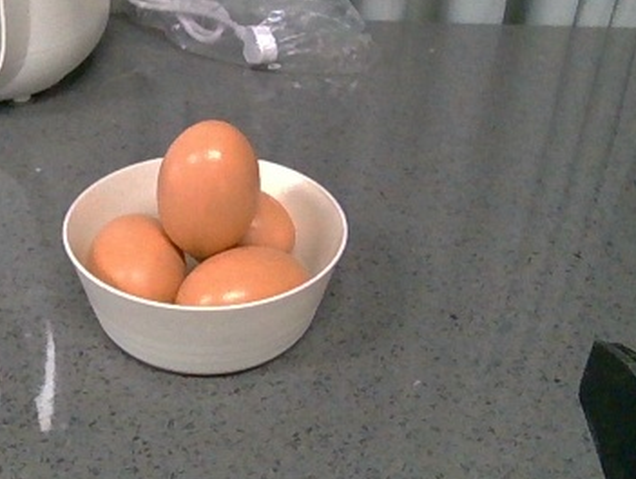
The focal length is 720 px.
<question>Which is the more distant of the point at x=124, y=69 and the point at x=493, y=427?</question>
<answer>The point at x=124, y=69.</answer>
<question>Can you tell me whether the point at x=314, y=407 or the point at x=546, y=113 is closer to the camera?</question>
<answer>The point at x=314, y=407.</answer>
<question>Which object lies further away from the lens, the point at x=348, y=392 or the point at x=372, y=69?</question>
<answer>The point at x=372, y=69.</answer>
